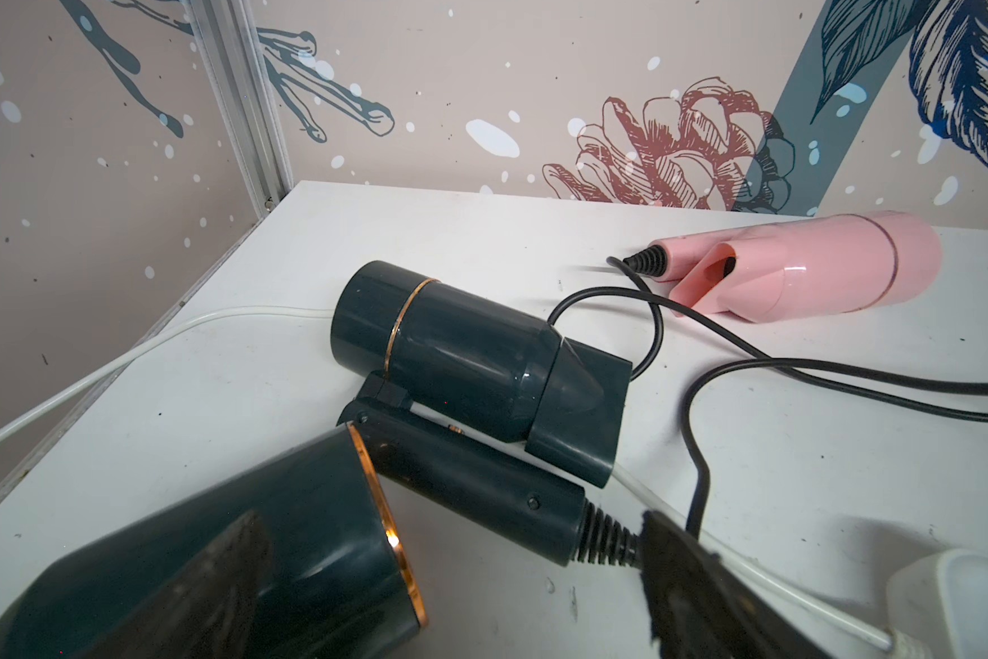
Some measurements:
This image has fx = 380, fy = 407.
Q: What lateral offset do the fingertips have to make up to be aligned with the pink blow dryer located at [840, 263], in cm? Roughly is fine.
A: Right by 25 cm.
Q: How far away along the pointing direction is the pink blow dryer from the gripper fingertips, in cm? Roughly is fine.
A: 17 cm.
